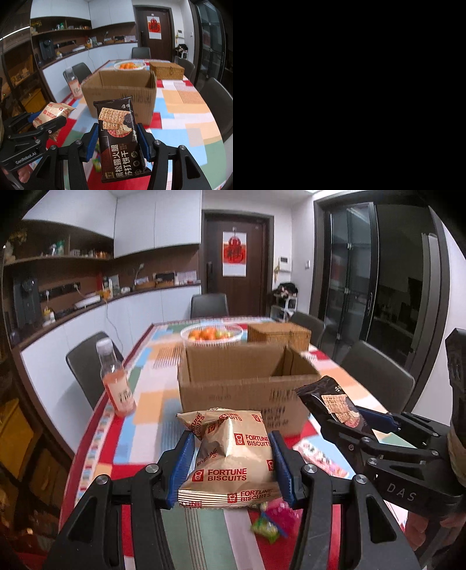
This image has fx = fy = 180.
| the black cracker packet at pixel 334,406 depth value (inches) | 6 |
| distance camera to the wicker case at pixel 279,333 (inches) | 26 |
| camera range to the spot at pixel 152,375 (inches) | 22 |
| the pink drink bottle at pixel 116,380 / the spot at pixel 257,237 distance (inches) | 106 |
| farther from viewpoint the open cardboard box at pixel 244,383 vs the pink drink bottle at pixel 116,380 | pink drink bottle |
